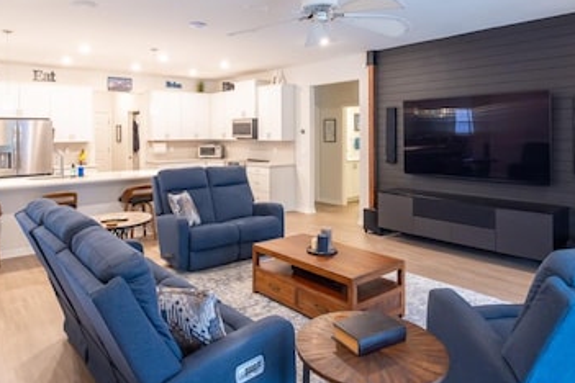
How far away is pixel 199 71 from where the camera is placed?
8440 millimetres

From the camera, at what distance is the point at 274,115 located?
8155 mm

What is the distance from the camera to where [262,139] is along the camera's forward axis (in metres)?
8.52

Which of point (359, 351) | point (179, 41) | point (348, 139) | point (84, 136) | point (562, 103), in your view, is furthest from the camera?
point (348, 139)

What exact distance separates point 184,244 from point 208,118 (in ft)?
16.8

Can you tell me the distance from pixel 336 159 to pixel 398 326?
24.4 ft

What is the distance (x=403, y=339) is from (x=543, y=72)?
14.6ft

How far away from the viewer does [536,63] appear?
5.14 metres

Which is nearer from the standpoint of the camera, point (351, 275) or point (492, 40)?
point (351, 275)

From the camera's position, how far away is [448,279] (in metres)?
4.58

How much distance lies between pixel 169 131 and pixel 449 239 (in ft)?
18.2

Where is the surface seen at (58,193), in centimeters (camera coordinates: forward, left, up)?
(540, 275, -2)

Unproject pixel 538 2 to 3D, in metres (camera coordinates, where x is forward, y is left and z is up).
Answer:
(4.44, -2.46, 1.87)

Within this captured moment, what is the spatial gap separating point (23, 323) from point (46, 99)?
16.0ft

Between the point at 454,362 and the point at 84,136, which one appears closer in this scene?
the point at 454,362

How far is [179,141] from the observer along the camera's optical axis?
30.2 ft

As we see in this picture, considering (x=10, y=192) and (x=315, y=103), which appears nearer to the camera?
(x=10, y=192)

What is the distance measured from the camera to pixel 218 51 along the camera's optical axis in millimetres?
6571

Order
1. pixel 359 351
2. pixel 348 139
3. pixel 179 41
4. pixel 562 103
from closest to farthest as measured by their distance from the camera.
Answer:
pixel 359 351 < pixel 562 103 < pixel 179 41 < pixel 348 139

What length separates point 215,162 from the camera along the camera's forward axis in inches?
368

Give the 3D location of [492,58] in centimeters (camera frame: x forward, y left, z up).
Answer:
(552, -249, 164)

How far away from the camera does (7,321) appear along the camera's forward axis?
11.5ft

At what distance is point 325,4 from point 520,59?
3.16 metres
